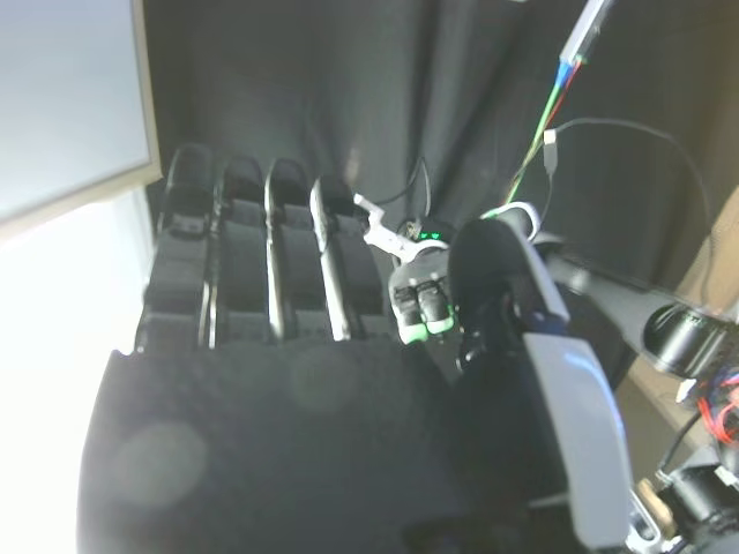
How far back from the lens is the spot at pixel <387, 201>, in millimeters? 853mm.
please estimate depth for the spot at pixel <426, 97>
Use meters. 0.749m.
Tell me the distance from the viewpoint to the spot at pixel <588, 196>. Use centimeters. 91.7cm.
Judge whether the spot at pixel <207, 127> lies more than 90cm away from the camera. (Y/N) N.
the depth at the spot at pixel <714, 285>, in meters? 1.117m.
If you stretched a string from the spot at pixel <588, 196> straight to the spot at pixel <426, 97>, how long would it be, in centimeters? 49.2cm.
